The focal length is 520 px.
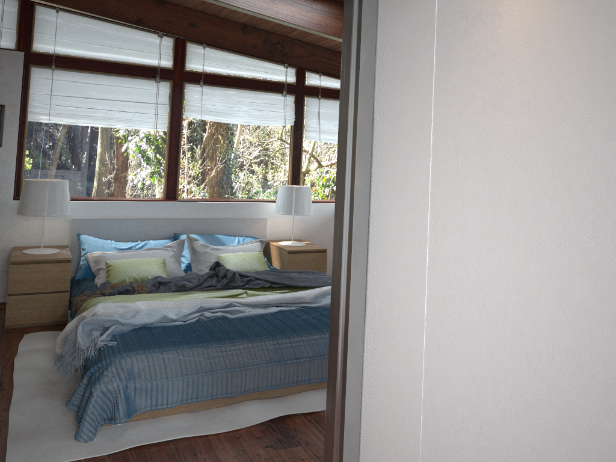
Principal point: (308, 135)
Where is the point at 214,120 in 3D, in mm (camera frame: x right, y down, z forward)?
(-965, -156, 5416)

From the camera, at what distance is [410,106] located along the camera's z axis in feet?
4.03

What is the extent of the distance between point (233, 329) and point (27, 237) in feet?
7.83

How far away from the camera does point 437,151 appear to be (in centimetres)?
113

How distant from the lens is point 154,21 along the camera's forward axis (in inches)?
206

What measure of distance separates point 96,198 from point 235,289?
5.95 feet

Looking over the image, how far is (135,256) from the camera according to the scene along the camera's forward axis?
4371 millimetres

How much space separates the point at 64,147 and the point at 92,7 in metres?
1.34

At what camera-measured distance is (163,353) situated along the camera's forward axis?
281 cm

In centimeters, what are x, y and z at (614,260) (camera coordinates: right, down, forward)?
(45, 18, 77)

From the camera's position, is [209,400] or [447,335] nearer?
[447,335]

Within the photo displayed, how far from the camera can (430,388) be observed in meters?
1.10

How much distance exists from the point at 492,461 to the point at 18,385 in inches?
115

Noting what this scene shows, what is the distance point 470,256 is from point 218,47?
4.77 m

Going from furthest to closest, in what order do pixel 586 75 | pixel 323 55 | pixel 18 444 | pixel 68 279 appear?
pixel 323 55 → pixel 68 279 → pixel 18 444 → pixel 586 75

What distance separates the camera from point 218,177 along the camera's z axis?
546cm

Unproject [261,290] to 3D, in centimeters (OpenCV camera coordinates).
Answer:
(-35, 117, 396)

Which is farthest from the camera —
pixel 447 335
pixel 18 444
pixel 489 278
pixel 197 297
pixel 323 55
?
pixel 323 55

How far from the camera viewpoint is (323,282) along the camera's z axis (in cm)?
410

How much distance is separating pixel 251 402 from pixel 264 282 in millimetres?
1197

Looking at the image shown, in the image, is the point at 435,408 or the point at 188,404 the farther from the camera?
the point at 188,404

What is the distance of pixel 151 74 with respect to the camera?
5.17 meters

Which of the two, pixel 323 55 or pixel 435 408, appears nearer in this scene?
pixel 435 408
